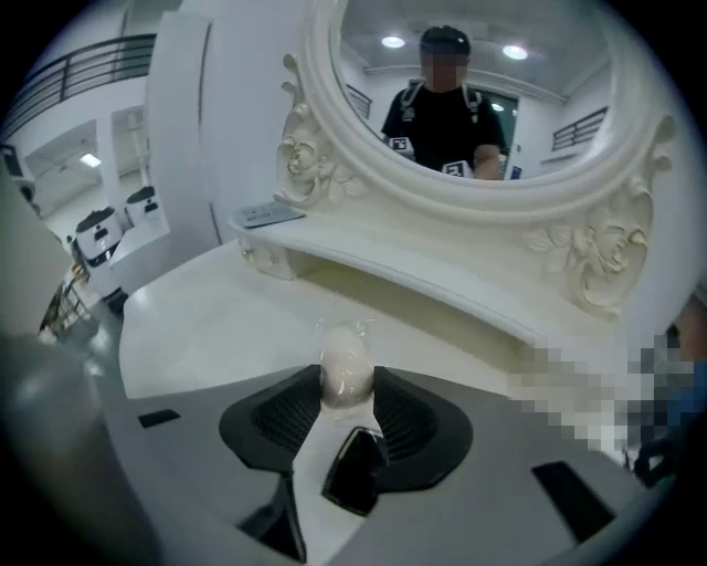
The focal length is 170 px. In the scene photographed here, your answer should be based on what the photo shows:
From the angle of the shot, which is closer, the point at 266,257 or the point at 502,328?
the point at 502,328

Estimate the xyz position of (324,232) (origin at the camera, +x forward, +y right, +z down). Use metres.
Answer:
(0.233, -0.041, -0.075)

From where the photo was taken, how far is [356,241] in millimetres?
213

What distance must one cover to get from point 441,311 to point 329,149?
32.0 cm

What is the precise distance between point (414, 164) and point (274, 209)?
0.874 feet

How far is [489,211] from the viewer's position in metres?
0.157

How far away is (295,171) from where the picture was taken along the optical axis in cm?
26.6

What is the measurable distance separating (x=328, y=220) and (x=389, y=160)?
0.457 feet

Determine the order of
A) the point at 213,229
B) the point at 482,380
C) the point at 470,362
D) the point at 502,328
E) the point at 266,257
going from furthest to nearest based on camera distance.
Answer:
the point at 213,229 > the point at 266,257 > the point at 470,362 > the point at 482,380 > the point at 502,328

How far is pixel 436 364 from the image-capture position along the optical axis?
0.579 ft

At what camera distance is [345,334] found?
120 millimetres

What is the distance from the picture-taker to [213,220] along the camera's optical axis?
2.362 ft

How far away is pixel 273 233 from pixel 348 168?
0.513 feet

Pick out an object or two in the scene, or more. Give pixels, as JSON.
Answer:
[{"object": "sponge", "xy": [345, 371]}]

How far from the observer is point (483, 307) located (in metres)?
0.127

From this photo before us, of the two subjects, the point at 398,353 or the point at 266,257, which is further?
the point at 266,257

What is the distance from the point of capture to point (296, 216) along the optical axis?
28.5cm

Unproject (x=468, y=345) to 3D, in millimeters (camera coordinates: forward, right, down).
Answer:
(196, 159, 84)
